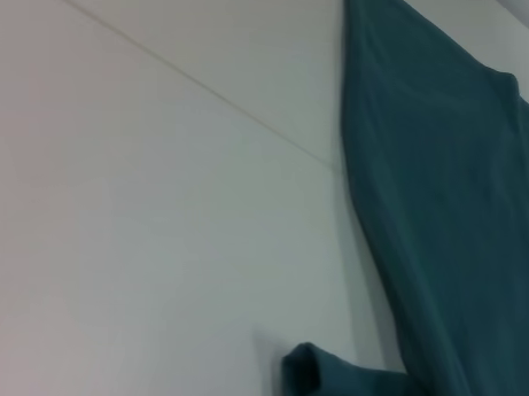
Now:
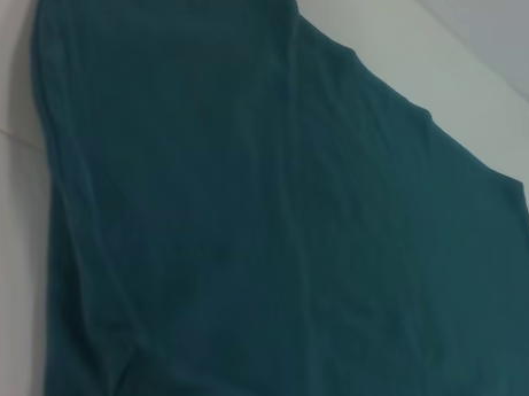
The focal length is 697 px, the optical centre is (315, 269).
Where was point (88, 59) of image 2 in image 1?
[386, 124]
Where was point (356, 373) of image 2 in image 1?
out of view
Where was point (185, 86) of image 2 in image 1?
[450, 150]
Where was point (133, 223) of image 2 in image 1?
[438, 256]
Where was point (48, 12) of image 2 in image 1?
[355, 87]
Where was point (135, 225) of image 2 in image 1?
[440, 258]
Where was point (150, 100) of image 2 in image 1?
[430, 159]
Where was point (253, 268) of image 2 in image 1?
[528, 305]
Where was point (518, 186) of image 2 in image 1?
out of view
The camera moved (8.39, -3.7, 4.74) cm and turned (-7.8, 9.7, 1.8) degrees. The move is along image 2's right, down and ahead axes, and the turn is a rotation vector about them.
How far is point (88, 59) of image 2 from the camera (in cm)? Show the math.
Same point in image 1: (386, 124)
Lens distortion: small
With the camera's turn undone = (386, 124) rotated by (7.8, -9.7, -1.8) degrees = (262, 21)
Parallax in x = 262 - 88 = 174 px
Pixels from centre = 262 - 315 = -53 px
Depth = (focal length * move right - pixels from centre * move ahead) / parallax = (697 * 8.39 - (-53) * 4.74) / 174 = (5847.83 - (-251.22)) / 174 = 6099.05 / 174 = 35.1 cm
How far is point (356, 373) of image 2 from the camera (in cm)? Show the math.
Same point in image 1: out of view, so can't triangulate
Depth by eye ~ 37.7 cm
